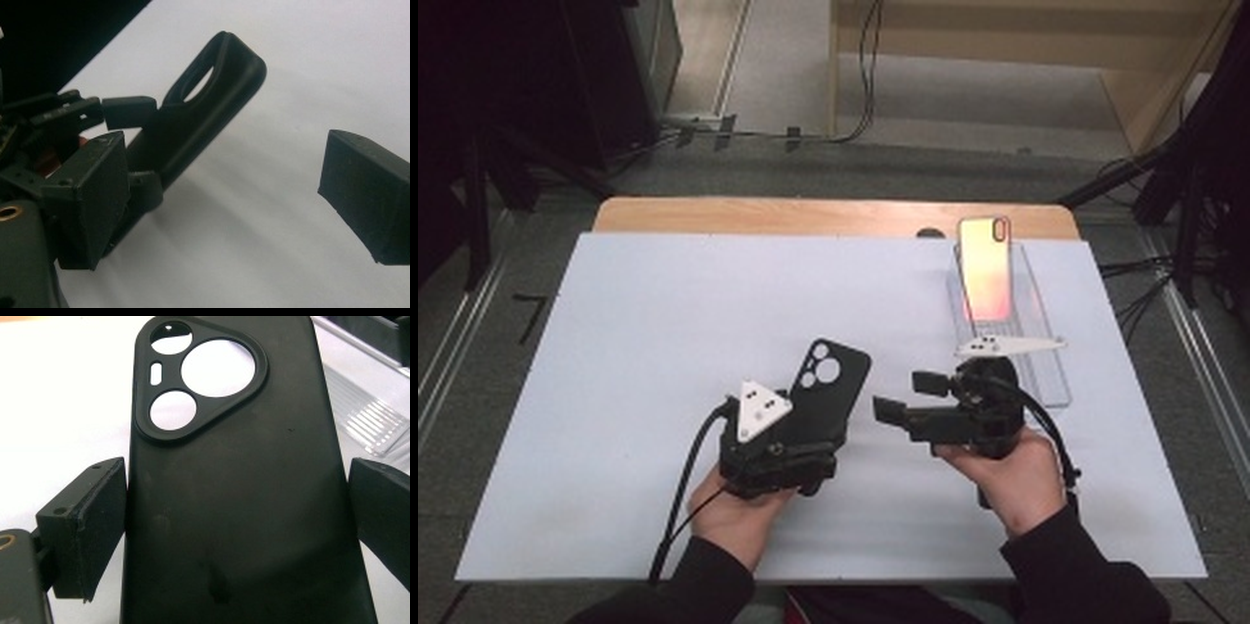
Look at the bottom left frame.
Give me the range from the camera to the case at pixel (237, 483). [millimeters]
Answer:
90
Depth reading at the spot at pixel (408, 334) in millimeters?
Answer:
132
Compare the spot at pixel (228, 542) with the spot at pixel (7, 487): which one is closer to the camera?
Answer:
spot at pixel (228, 542)
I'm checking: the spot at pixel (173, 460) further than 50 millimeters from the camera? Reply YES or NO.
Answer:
YES
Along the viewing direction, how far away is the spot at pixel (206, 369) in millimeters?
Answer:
314
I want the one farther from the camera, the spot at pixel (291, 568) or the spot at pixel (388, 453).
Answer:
spot at pixel (388, 453)
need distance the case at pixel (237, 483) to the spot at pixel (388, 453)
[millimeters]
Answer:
241
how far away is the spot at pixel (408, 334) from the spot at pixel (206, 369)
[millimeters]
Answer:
211
